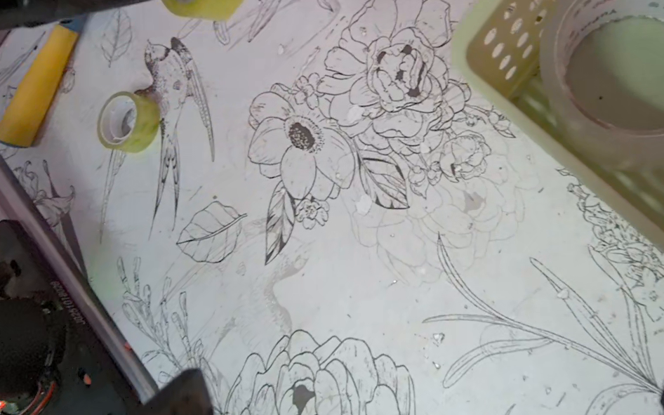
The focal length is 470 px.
the point at (524, 171) camera depth:
10.2 inches
the point at (488, 60) camera depth:
8.5 inches
the point at (195, 156) camera depth:
15.0 inches
the point at (591, 319) camera depth:
9.4 inches
the point at (566, 220) camera depth:
9.7 inches
the point at (302, 288) camera depth:
12.9 inches
